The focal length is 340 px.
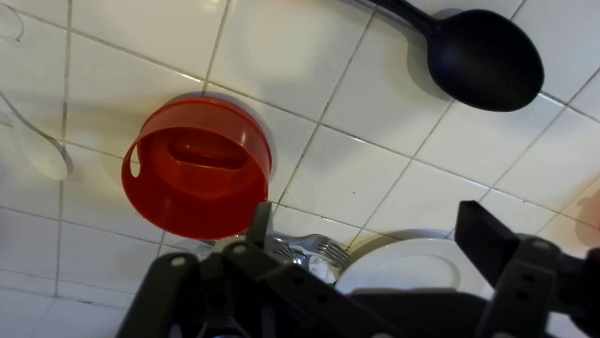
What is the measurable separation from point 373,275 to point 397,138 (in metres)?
0.206

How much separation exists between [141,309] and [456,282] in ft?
1.576

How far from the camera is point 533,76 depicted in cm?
28.6

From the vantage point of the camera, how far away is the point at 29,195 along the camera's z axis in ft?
1.226

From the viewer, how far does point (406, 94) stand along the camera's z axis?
326mm

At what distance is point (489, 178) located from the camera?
0.390 meters

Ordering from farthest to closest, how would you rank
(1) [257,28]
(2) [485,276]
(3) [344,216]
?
1. (3) [344,216]
2. (1) [257,28]
3. (2) [485,276]

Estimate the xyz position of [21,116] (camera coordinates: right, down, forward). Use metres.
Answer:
(-0.261, -0.051, 0.320)

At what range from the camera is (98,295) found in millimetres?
476

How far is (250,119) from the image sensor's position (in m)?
0.305

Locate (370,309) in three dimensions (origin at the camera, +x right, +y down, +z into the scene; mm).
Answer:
(17, 35, 86)

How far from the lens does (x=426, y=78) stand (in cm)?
31.8

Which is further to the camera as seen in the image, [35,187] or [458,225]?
[35,187]

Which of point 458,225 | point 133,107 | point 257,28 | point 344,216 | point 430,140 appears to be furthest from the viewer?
point 344,216

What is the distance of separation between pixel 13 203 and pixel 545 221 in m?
0.627

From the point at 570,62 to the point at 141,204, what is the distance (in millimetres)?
410

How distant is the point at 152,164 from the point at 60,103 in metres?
0.096

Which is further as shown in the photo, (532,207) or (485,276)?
(532,207)

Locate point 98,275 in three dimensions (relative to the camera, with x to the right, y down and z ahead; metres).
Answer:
(-0.268, 0.137, 0.453)

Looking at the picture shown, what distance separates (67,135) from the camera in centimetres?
33.4

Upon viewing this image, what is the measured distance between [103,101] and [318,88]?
197 mm

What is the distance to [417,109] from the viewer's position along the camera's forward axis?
13.21 inches

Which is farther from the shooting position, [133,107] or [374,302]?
[133,107]
